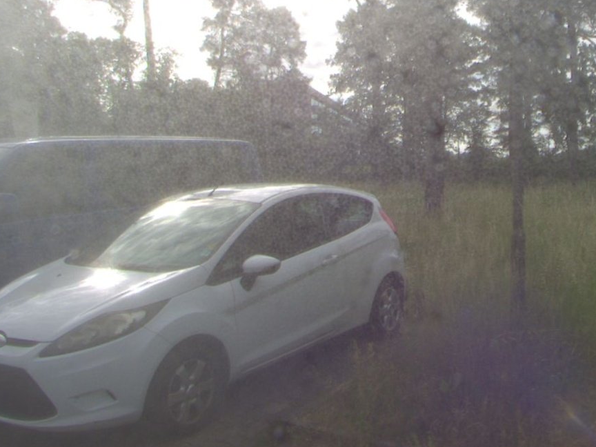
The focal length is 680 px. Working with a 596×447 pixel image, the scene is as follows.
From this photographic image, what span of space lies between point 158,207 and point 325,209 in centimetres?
141

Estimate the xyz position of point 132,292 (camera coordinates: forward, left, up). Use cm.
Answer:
(430, 99, -39)

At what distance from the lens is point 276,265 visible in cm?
475

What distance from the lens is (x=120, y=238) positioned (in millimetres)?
5637

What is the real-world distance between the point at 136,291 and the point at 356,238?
2.21 metres

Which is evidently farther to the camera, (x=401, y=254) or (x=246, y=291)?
(x=401, y=254)

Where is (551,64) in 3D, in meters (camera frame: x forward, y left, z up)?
(42.24, -16.52, 9.97)

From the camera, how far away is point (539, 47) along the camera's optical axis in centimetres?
4866

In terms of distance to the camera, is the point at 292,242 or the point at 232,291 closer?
the point at 232,291

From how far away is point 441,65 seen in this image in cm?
1689

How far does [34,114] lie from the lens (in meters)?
83.6

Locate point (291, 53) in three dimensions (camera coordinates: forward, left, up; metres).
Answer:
(62.24, 0.57, 15.07)

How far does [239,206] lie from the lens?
5.47 m

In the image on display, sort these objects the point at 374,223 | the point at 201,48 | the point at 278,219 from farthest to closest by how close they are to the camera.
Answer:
1. the point at 201,48
2. the point at 374,223
3. the point at 278,219

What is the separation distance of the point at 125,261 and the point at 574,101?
146ft

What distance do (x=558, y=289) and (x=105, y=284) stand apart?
3.00 m

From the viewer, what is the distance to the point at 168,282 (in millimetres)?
4391

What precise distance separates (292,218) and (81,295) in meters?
1.92

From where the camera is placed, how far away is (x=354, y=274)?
579 centimetres

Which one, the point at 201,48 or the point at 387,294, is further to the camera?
the point at 201,48

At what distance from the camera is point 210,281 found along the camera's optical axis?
4.56 metres

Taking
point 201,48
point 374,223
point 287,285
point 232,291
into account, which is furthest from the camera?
point 201,48

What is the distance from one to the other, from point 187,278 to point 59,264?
4.01 feet
